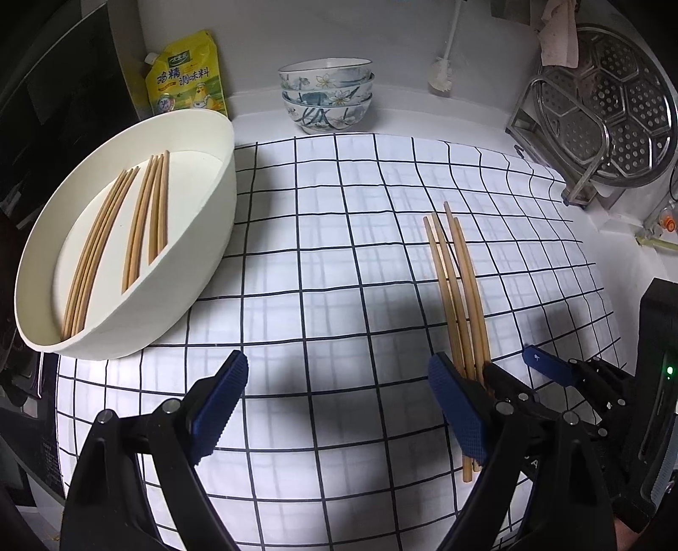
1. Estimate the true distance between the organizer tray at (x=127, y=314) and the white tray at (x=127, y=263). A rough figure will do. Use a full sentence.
Taking depth into account, the organizer tray at (x=127, y=314) and the white tray at (x=127, y=263) are 10 centimetres apart.
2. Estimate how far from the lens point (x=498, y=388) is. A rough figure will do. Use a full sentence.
Point (x=498, y=388) lies at roughly 14 centimetres from the camera.
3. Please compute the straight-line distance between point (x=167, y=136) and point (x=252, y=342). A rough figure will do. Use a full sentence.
Point (x=167, y=136) and point (x=252, y=342) sit about 28 centimetres from each other.
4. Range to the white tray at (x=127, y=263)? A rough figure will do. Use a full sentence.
The camera sees the white tray at (x=127, y=263) at a depth of 17 centimetres.
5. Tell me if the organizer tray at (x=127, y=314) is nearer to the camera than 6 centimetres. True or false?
False.
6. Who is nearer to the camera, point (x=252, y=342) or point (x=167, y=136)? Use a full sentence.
Of point (x=252, y=342) and point (x=167, y=136), the lower depth value goes to point (x=252, y=342).
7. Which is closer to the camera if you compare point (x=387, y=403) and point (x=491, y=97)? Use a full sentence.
Looking at point (x=387, y=403) and point (x=491, y=97), what sits nearer the lens is point (x=387, y=403).
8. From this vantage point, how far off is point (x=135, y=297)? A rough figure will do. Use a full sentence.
The scene depth at point (x=135, y=297) is 11 centimetres.
